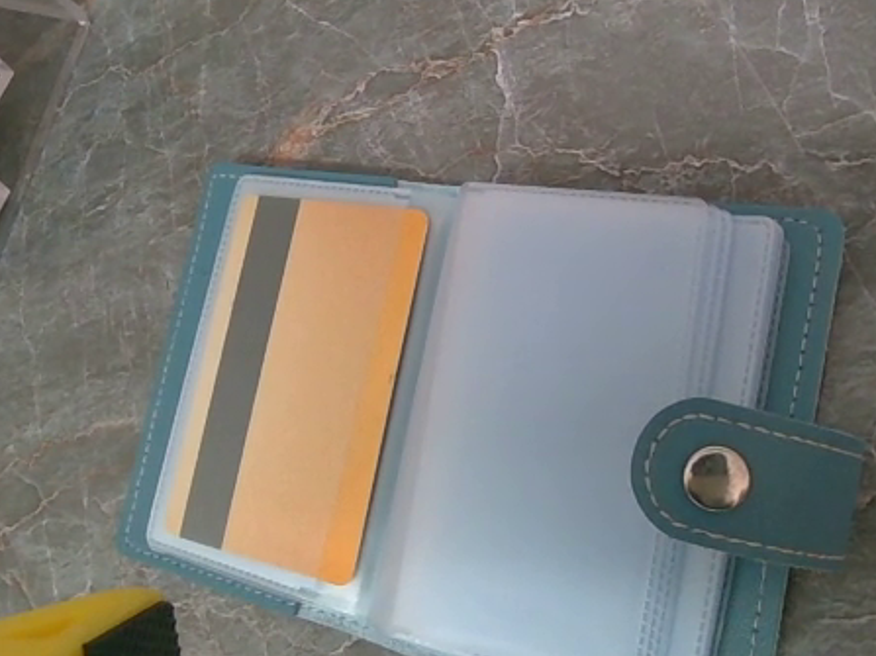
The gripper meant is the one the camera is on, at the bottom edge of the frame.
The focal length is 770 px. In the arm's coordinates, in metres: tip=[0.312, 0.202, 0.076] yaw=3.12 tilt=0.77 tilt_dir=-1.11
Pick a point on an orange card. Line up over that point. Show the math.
Orange card: pixel (322, 382)
Spot straight below the gripper: (651, 584)
Gap right in the picture ≈ -0.075 m
Gap up in the picture ≈ 0.041 m
Picture right, in the arm's axes = (cos(yaw), sin(yaw)) = (cos(3.12), sin(3.12)) = (-1.000, 0.022)
Picture up, in the arm's axes = (-sin(yaw), cos(yaw)) = (-0.022, -1.000)
Move = gap right · picture right + gap up · picture up = -0.075 · (-1.000, 0.022) + 0.041 · (-0.022, -1.000) = (0.074, -0.043) m
New position = tip + move = (0.312, 0.202) + (0.074, -0.043) = (0.386, 0.159) m
Length of the move = √(0.074² + (-0.043)²) = 0.086 m
Lined up before the move (within 0.02 m)? 0.086 ≥ 0.02, so no
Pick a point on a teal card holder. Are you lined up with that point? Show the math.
Teal card holder: pixel (778, 478)
Spot straight below the gripper: (651, 584)
Gap right in the picture ≈ 0.026 m
Gap up in the picture ≈ 0.019 m
Picture right, in the arm's axes = (cos(yaw), sin(yaw)) = (cos(3.12), sin(3.12)) = (-1.000, 0.022)
Picture up, in the arm's axes = (-sin(yaw), cos(yaw)) = (-0.022, -1.000)
Move = gap right · picture right + gap up · picture up = 0.026 · (-1.000, 0.022) + 0.019 · (-0.022, -1.000) = (-0.026, -0.018) m
New position = tip + move = (0.312, 0.202) + (-0.026, -0.018) = (0.286, 0.184) m
Length of the move = √((-0.026)² + (-0.018)²) = 0.032 m
Lined up (within 0.02 m)? 0.032 ≥ 0.02, so no
